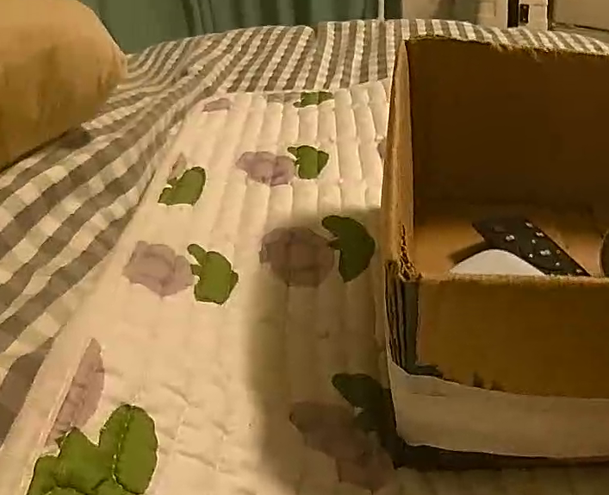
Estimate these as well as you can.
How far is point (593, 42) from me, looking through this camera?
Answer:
Its depth is about 56.6 centimetres.
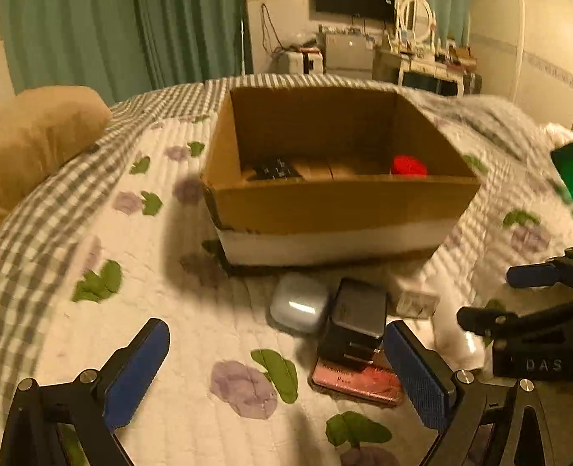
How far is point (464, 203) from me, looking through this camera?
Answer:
Its depth is about 18.5 centimetres.
